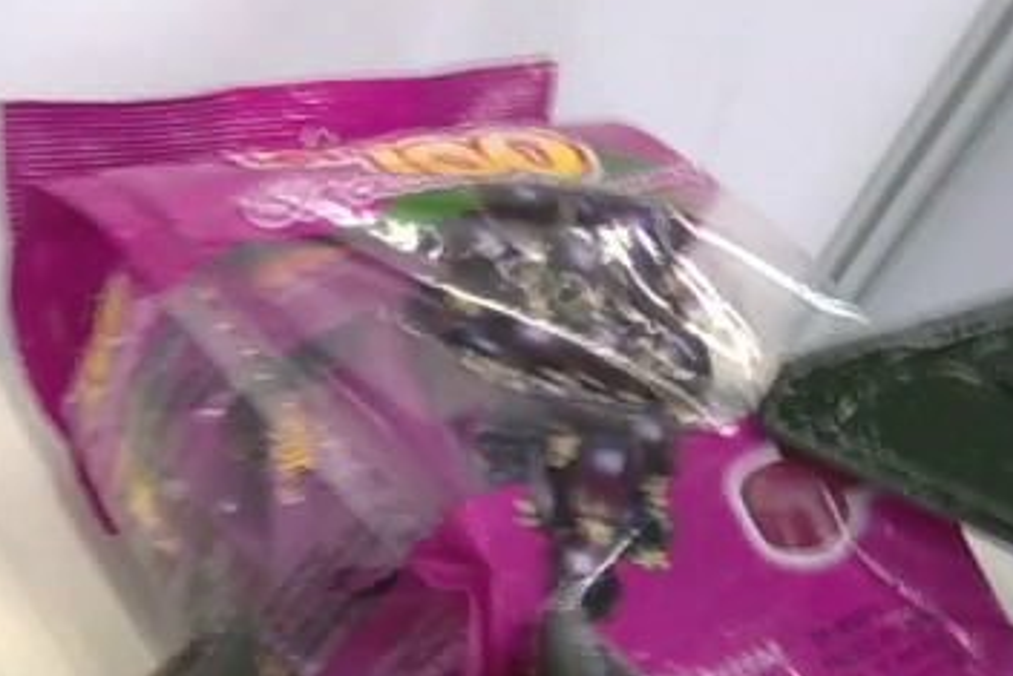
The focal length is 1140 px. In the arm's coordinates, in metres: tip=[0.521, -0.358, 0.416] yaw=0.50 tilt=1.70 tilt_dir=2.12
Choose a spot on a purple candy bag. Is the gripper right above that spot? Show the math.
Purple candy bag: at (412, 386)
Spot straight below the gripper: (379, 624)
Offset right in the image ≈ -0.002 m
Offset up in the image ≈ 0.024 m
Image right, in the arm's axes = (cos(yaw), sin(yaw)) = (cos(0.50), sin(0.50)) = (0.878, 0.479)
Image up, in the arm's axes = (-sin(yaw), cos(yaw)) = (-0.479, 0.878)
Move = offset right * image right + offset up * image up = -0.002 * (0.878, 0.479) + 0.024 * (-0.479, 0.878) = (-0.013, 0.020) m
New position = tip + move = (0.521, -0.358) + (-0.013, 0.020) = (0.508, -0.338) m
Distance to move = sqrt((-0.013)^2 + 0.020^2) = 0.024 m
Lined up (within 0.02 m)? 0.024 >= 0.02, so no
